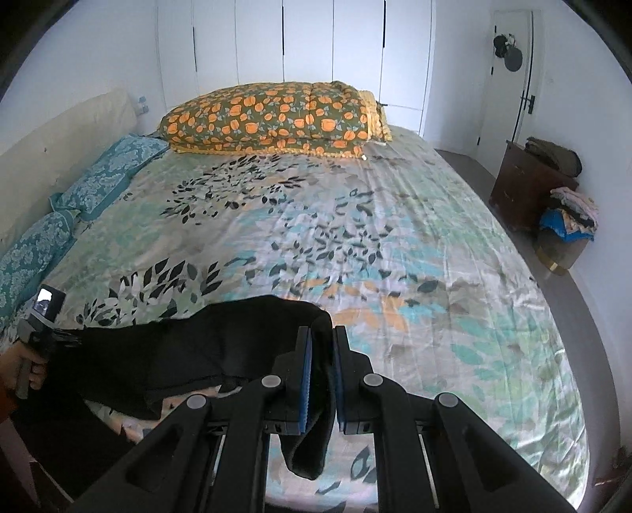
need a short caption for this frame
A gripper handles a black garment over a bed with a leaf-print sheet.

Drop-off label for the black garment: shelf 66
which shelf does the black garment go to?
Shelf 66

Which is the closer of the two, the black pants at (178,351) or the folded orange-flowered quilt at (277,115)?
The black pants.

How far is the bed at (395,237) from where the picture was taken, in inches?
20.1 inches.

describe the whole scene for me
A bedroom seen from above a large bed with a leaf-print sheet, where a gripper is holding a black garment. There are teal patterned pillows on the left and an orange-patterned bundle at the far side of the bed. White wardrobes line the back wall, and a dark brown cabinet and a box of cloth stand on the right.

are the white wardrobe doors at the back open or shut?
The white wardrobe doors are shut.

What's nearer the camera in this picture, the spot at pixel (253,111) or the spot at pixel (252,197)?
The spot at pixel (252,197).

